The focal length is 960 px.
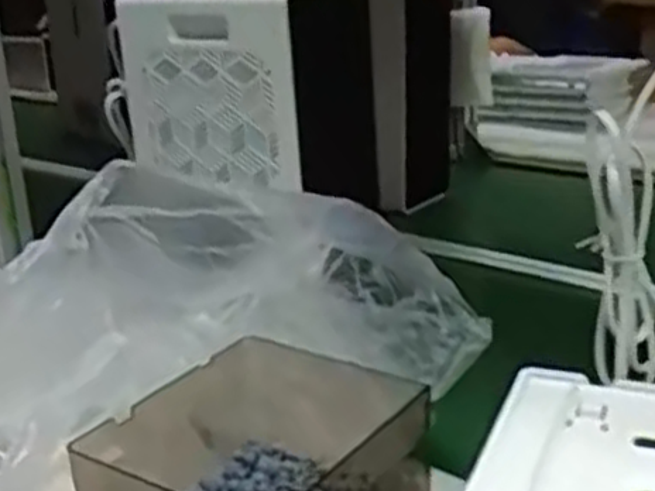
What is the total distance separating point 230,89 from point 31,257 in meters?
0.415

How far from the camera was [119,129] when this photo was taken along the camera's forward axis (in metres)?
1.087

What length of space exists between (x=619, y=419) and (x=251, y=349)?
0.250 meters

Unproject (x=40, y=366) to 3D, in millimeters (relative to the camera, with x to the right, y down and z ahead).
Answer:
(-199, 84, 666)

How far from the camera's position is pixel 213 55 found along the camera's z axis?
90.7 cm

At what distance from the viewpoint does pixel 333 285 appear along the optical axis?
699 mm

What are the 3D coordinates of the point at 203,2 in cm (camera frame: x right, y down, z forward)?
(-11.9, -23.4, 92.1)

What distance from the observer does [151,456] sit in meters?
0.635

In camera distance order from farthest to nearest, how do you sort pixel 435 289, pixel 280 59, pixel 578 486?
pixel 280 59
pixel 435 289
pixel 578 486

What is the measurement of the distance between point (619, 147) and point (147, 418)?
14.06 inches

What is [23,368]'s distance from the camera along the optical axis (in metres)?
0.666

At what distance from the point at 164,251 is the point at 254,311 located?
86 millimetres

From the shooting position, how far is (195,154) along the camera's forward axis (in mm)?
981

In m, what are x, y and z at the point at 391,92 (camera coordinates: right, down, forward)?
(0.090, -0.216, 1.351)

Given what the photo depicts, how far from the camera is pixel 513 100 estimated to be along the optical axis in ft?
5.868

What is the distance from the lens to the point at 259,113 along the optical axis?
93.4 centimetres

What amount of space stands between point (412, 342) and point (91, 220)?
244mm

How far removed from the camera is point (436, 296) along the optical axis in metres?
0.694

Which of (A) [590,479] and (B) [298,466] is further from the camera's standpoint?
(B) [298,466]

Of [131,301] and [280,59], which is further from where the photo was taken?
[280,59]

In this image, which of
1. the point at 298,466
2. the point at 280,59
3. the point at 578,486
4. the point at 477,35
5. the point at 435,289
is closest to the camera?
the point at 578,486

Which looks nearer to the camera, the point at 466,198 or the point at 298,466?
the point at 298,466

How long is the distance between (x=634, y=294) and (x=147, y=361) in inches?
13.42
